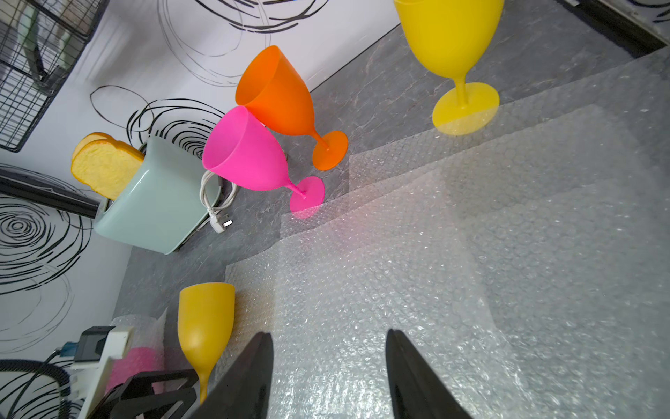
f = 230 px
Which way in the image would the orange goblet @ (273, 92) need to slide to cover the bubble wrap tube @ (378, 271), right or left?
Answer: Right
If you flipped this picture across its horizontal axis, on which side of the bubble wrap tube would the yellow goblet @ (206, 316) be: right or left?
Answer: Left
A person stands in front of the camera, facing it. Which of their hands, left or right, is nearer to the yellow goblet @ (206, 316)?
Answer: Right
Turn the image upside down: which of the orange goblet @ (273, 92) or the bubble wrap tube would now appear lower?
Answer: The orange goblet
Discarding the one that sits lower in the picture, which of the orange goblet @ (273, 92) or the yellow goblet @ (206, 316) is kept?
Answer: The orange goblet
